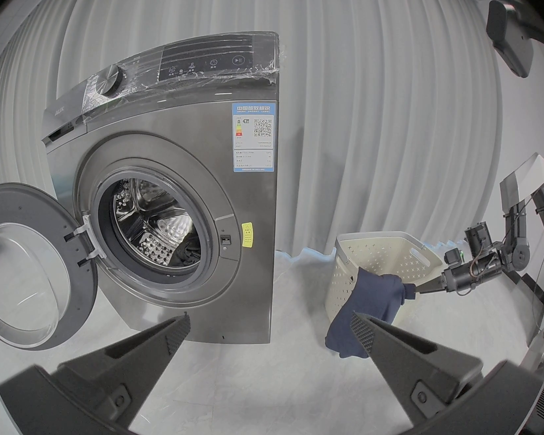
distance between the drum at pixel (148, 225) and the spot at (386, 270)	43 inches
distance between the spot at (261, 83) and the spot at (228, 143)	4 inches
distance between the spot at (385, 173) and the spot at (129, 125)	44 inches
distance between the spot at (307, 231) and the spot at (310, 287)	14 inches
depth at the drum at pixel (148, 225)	25 inches
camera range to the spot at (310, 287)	32 inches
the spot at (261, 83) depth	9 inches
